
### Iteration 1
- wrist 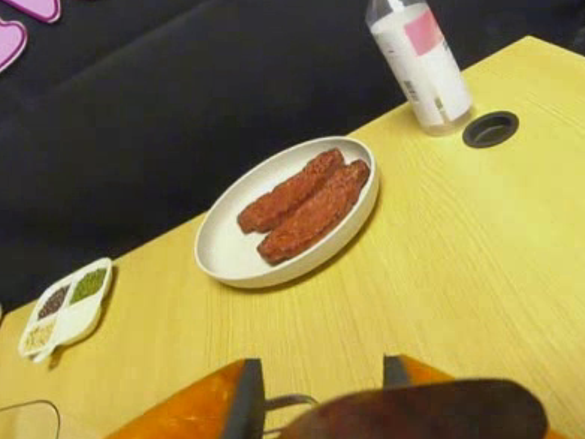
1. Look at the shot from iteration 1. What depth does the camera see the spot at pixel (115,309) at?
51.4 centimeters
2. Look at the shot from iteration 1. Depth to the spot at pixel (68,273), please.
73.5 centimeters

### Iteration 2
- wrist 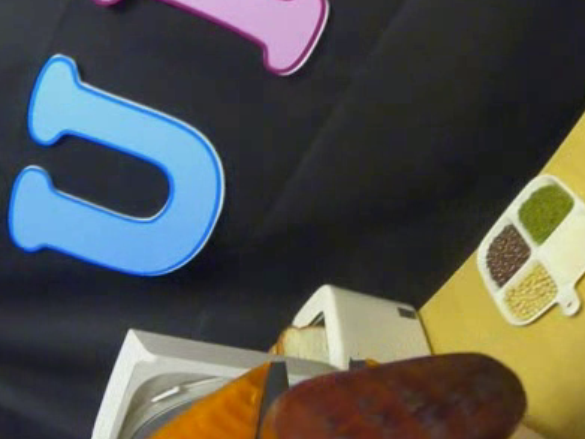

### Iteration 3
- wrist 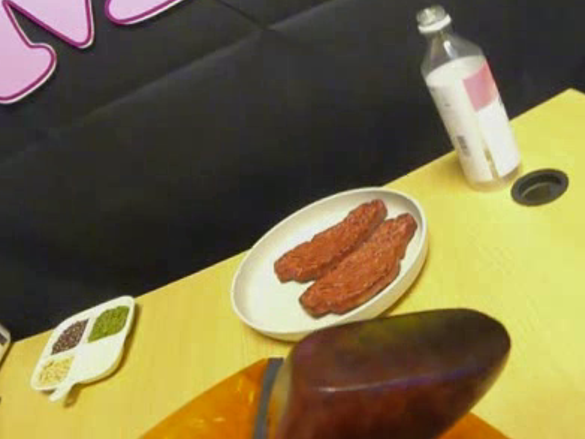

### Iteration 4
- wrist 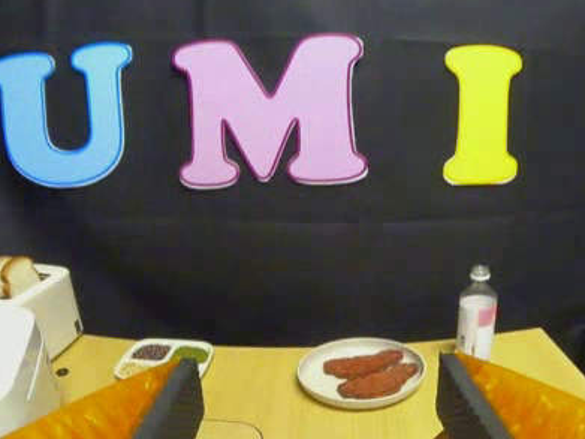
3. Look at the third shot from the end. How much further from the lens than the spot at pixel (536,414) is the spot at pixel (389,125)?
15.7 centimeters
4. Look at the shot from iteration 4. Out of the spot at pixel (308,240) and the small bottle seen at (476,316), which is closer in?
The small bottle seen at (476,316)
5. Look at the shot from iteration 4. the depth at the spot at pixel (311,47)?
82.6 centimeters
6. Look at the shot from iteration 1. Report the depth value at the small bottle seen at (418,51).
37.6 centimeters
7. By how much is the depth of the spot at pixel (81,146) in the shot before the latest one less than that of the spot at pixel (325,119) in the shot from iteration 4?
26.6 centimeters
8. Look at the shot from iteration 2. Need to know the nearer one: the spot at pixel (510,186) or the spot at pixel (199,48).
The spot at pixel (199,48)
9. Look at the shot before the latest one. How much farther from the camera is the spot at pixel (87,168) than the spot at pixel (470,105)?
23.9 centimeters
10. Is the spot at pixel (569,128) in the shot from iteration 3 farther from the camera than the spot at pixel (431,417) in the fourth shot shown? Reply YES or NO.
NO
